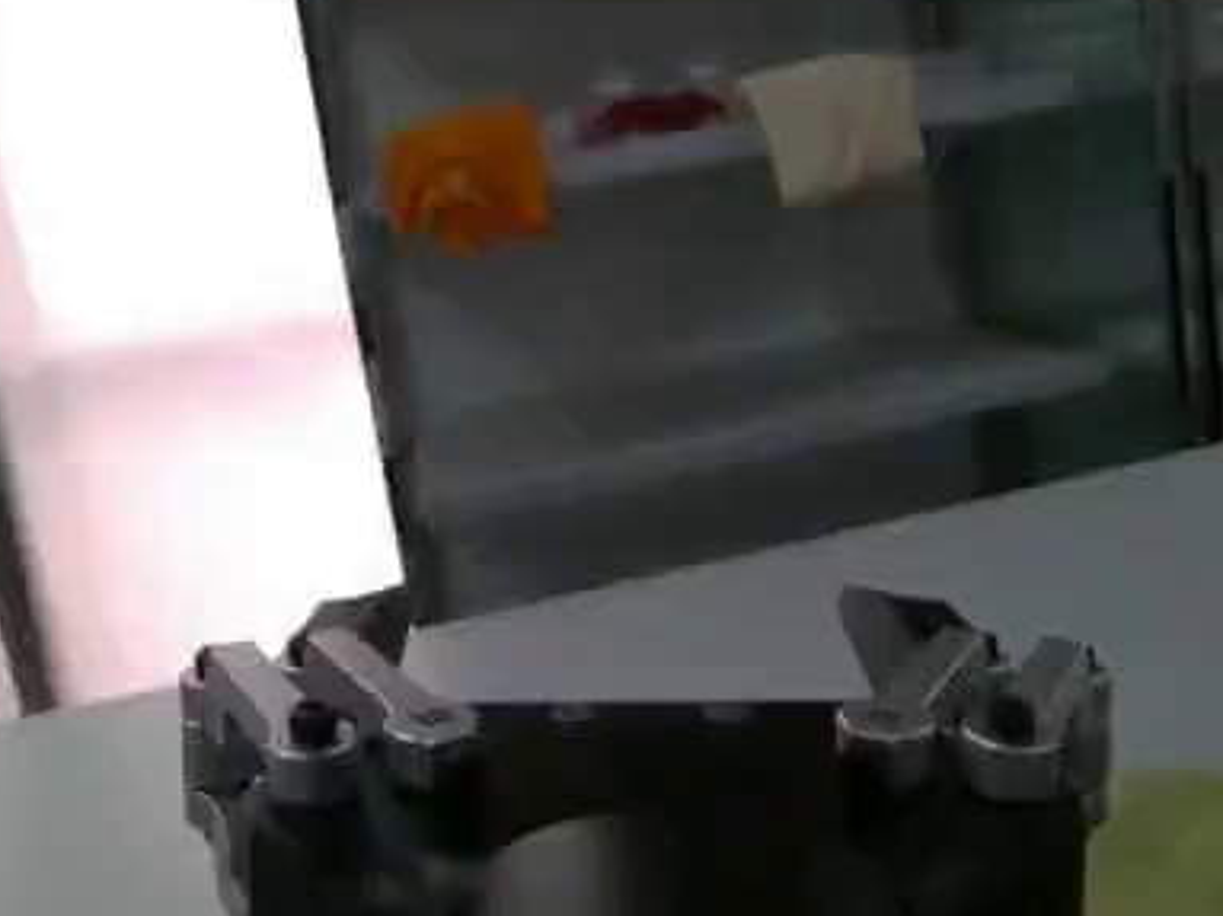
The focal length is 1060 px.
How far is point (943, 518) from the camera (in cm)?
73.1
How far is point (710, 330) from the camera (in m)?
1.632
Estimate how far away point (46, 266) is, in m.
1.697
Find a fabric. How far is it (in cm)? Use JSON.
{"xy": [835, 103], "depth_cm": 124.5}
